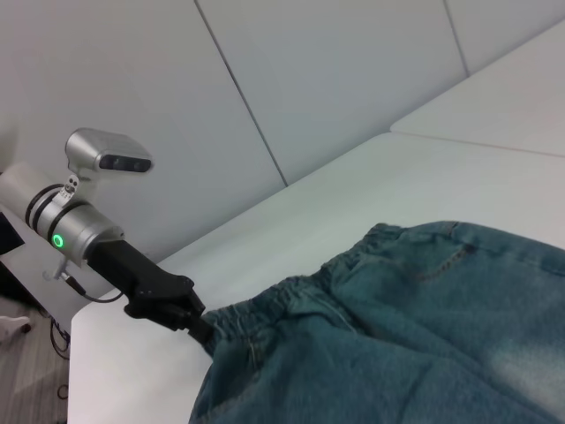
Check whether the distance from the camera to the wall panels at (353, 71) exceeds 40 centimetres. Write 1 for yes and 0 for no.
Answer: 1
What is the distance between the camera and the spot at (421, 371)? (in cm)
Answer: ~38.1 centimetres
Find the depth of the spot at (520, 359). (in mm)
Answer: ~368 millimetres
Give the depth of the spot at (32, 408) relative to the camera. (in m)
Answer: ~1.916 metres
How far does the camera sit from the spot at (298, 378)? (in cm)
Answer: ~43.1 centimetres
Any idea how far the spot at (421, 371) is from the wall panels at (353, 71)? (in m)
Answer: ~0.603 metres
